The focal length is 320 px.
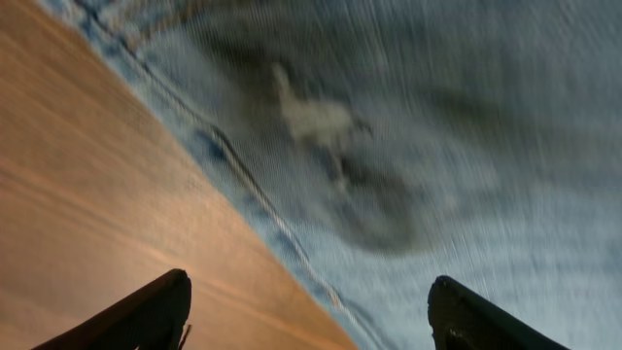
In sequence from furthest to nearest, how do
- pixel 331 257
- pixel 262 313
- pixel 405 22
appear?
1. pixel 262 313
2. pixel 331 257
3. pixel 405 22

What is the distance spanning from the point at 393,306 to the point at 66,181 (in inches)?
6.54

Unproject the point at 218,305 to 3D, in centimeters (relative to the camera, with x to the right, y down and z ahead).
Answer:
(-5.5, 7.6, 18.4)

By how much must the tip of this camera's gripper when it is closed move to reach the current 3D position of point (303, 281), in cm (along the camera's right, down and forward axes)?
(-0.3, 2.0, 6.5)

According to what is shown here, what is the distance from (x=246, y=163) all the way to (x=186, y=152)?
0.92 inches

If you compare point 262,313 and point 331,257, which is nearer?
point 331,257

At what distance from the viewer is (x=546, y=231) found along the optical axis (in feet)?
0.412

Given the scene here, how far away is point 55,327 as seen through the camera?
0.735 ft

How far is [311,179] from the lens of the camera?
0.121 meters

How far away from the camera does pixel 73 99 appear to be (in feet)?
0.359

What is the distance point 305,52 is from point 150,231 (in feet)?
0.371

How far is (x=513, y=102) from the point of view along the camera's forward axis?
3.76 inches

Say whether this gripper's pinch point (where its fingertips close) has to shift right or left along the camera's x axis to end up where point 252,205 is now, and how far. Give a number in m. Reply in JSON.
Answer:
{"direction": "left", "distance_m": 0.024}

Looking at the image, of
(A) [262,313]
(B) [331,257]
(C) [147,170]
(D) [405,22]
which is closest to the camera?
(D) [405,22]

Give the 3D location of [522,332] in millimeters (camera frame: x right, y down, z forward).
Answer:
(41, 31, 61)

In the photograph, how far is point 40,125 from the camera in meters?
0.118

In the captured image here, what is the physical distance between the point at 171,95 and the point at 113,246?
9.9 cm

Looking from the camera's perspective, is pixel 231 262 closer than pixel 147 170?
No

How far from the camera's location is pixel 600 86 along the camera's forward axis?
9.0 cm

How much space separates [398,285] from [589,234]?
80mm

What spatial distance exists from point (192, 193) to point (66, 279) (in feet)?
0.395

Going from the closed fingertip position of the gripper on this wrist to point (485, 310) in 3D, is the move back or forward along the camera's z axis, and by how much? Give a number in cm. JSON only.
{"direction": "back", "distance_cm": 2.6}

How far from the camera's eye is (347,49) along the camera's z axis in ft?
0.298

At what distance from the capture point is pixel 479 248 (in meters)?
0.135

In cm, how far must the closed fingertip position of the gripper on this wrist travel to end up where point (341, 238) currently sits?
4.6

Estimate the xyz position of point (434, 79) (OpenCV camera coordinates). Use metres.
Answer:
(0.037, -0.029, 0.093)

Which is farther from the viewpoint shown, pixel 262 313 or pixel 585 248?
pixel 262 313
